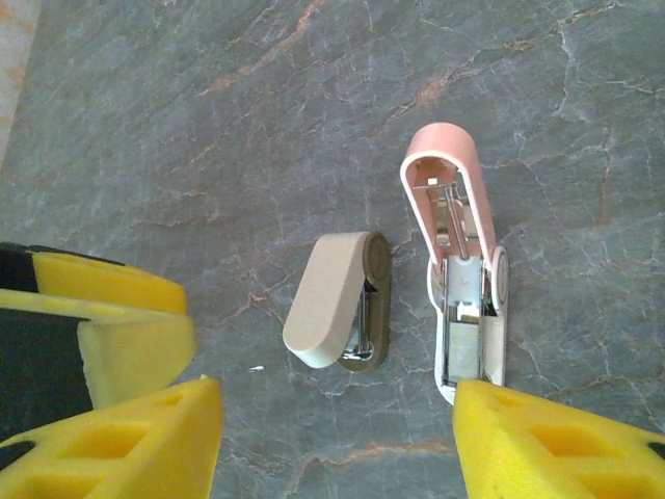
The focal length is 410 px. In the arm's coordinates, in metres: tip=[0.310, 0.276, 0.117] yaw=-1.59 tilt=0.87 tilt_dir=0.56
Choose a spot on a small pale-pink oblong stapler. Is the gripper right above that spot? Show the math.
Small pale-pink oblong stapler: at (468, 267)
Going straight down, the gripper lands at: (451, 376)
Error right in the picture ~ 0.011 m
Error up in the picture ~ 0.042 m
Picture right, in the arm's axes = (cos(yaw), sin(yaw)) = (cos(-1.59), sin(-1.59)) = (-0.019, -1.000)
Picture up, in the arm's axes = (-sin(yaw), cos(yaw)) = (1.000, -0.019)
Move = error right * picture right + error up * picture up = 0.011 * (-0.019, -1.000) + 0.042 * (1.000, -0.019) = (0.042, -0.012) m
Target = tip + move = (0.310, 0.276) + (0.042, -0.012) = (0.352, 0.264) m
Distance to move = sqrt(0.042**2 + (-0.012)**2) = 0.044 m
Lined up (within 0.02 m)? 0.044 >= 0.02, so no
